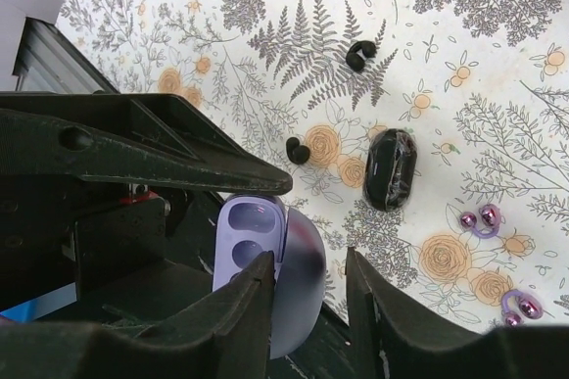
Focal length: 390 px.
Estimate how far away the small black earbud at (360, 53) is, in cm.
30.7
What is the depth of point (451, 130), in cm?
30.2
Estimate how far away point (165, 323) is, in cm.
7.9
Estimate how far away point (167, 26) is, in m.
0.445
